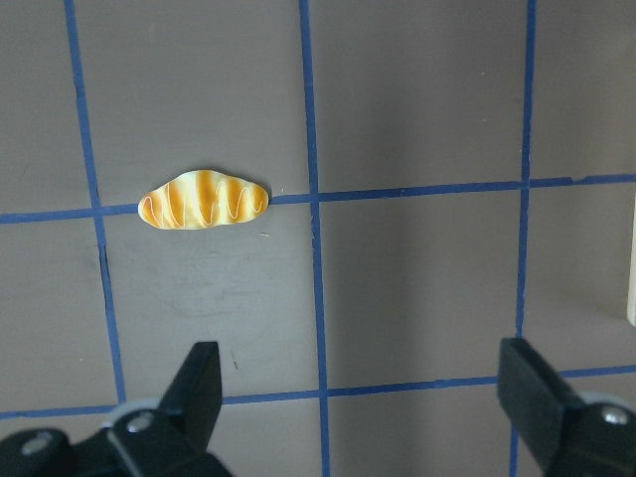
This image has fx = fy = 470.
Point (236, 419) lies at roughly 57.0 cm from the camera.
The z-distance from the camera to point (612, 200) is 54.0 cm.
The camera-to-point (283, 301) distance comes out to 54.4 cm.
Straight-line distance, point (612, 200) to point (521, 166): 11.9 cm.
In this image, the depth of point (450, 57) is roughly 50.1 cm.
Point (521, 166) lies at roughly 52.7 cm from the camera.
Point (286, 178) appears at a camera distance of 51.7 cm.
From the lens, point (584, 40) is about 50.4 cm away.
